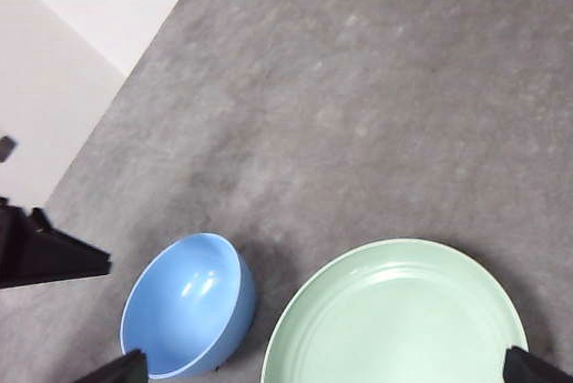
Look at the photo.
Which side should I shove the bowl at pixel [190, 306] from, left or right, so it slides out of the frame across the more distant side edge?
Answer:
left
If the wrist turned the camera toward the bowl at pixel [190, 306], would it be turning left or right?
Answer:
left
